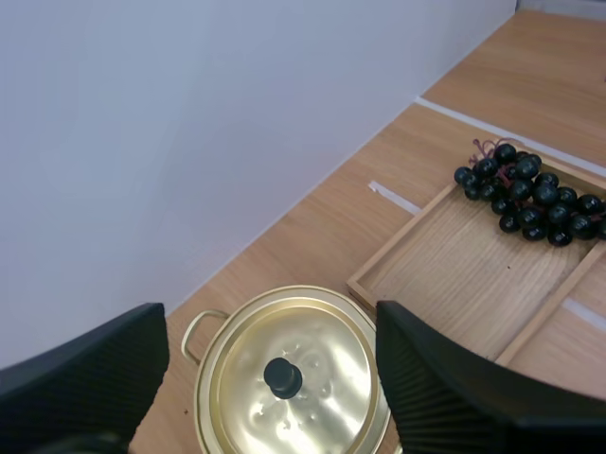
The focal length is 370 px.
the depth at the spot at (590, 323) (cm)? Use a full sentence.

The depth of the spot at (590, 323) is 33.1 cm.

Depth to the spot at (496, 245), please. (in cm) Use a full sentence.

The estimated depth of the spot at (496, 245) from the camera is 38.8 cm.

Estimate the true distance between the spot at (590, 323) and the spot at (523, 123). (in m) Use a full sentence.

The 3D distance between the spot at (590, 323) and the spot at (523, 123) comes to 0.269 m.

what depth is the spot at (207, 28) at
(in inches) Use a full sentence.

The spot at (207, 28) sits 12.2 in from the camera.

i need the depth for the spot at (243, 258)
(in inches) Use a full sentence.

From the viewpoint of this photo, the spot at (243, 258) is 18.9 in away.

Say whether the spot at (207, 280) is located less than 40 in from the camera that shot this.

Yes

